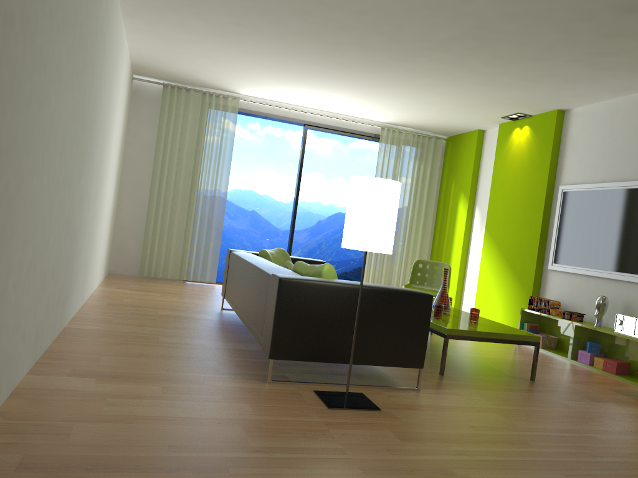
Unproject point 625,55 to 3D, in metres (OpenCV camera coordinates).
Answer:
(2.45, -1.46, 4.41)

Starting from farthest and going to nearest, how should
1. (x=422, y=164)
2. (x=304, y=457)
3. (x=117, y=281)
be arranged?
1. (x=422, y=164)
2. (x=117, y=281)
3. (x=304, y=457)

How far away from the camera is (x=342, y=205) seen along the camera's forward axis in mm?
14305

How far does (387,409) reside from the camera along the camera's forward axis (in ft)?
9.95

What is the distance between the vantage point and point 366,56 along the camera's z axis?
17.3 feet

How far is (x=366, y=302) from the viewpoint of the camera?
11.0 ft

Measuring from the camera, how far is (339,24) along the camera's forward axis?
4556mm

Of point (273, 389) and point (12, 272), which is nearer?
point (12, 272)

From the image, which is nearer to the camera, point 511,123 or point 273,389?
point 273,389

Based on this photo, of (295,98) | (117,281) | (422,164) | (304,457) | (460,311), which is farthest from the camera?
(422,164)

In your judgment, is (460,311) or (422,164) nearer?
(460,311)

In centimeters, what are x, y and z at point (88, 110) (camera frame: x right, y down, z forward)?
(-156, -87, 374)

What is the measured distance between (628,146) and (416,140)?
340cm

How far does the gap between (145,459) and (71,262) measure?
7.42 feet

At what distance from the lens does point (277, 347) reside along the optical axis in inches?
127

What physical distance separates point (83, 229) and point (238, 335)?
146 centimetres

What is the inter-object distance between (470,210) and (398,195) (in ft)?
16.5

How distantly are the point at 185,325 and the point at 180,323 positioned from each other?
10cm

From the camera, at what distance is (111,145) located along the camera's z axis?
219 inches

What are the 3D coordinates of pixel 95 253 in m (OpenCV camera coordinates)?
(-2.19, 0.14, 5.41)

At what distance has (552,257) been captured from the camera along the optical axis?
6.08 meters

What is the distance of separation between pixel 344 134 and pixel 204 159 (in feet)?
6.91

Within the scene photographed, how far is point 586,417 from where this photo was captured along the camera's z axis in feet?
11.1
